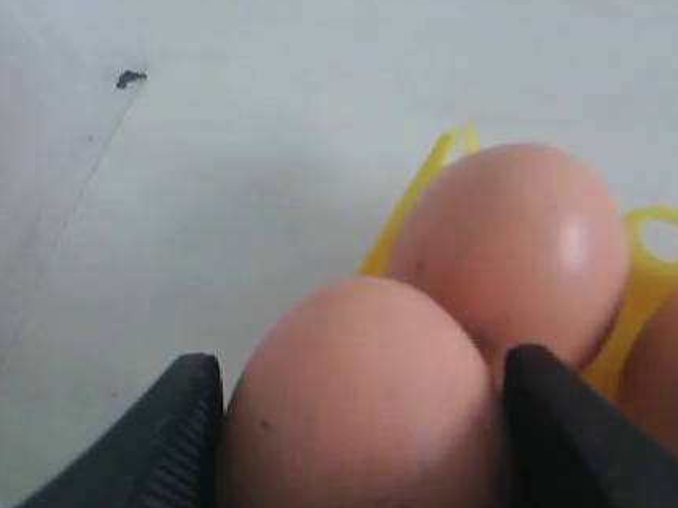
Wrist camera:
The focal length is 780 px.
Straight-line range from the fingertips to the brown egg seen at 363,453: 2.9 cm.
